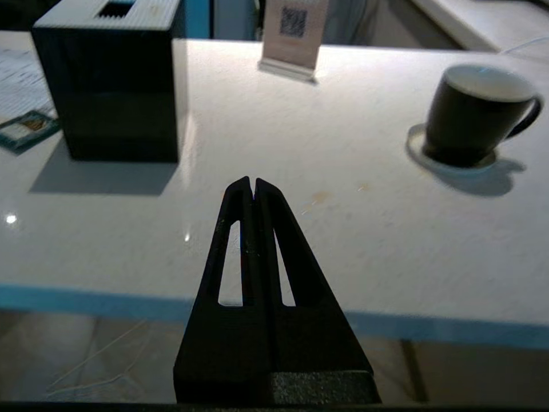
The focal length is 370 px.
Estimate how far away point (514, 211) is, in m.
0.38
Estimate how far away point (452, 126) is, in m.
0.41
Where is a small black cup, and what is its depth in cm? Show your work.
Location: (472, 114)
Edge pixels: (465, 167), (498, 67)
Size in pixels = √((498 - 465)² + (167 - 67)²) = 105 px
True size ≈ 11.6 cm
Depth = focal length · true size / size in pixels = 370 · 11.6 / 105 = 40.9 cm
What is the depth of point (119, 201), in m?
0.38
